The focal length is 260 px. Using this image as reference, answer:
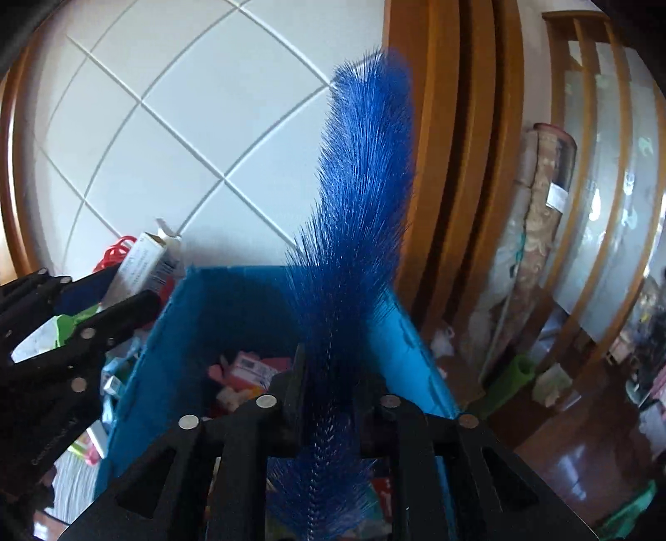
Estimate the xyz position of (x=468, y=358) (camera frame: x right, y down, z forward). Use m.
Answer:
(0.641, 0.335, 1.010)

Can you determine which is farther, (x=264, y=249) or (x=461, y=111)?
(x=264, y=249)

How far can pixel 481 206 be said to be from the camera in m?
0.715

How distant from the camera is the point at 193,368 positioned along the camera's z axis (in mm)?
414

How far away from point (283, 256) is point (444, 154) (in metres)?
0.599

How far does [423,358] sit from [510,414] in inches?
43.42

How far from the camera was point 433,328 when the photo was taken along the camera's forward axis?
932 mm

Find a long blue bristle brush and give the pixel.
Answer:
(358, 233)

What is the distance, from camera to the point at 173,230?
73.7cm

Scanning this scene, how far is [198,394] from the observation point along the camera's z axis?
410 mm

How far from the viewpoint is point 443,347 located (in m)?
0.928

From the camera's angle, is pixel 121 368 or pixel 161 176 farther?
pixel 161 176

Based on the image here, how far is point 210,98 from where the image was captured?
1.784ft

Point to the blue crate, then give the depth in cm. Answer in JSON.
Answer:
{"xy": [233, 300], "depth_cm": 54.3}

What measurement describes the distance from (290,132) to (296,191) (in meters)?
0.183

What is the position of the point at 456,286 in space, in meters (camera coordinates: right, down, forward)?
(0.483, 0.007, 0.887)

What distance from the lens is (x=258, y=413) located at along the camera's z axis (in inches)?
2.79

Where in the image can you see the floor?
[560, 444]

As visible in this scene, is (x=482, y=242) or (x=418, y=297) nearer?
(x=482, y=242)

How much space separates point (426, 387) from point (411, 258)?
521 mm
